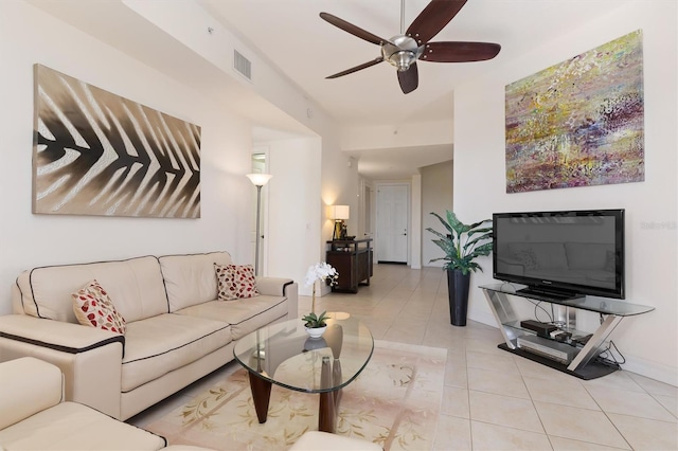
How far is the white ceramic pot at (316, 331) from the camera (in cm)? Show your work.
Opposite edges: (305, 328), (327, 327)
Physical size: about 14.0 cm
Apparent size = sqrt((327 - 305)^2 + (328 - 327)^2) = 22 px
Focal length: about 330 px
Distance from the camera = focal length * physical size / apparent size = 330 * 14.0 / 22 = 210.0 cm
